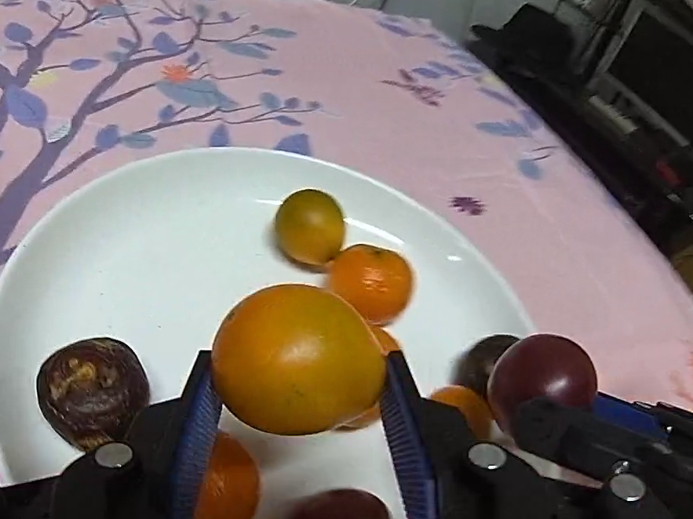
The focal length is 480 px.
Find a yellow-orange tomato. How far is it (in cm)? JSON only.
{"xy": [298, 365], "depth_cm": 9.6}
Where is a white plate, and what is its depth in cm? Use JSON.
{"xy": [146, 255], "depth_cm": 23.2}
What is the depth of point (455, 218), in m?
0.343
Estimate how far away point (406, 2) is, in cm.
110.3
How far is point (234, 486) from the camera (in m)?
0.139
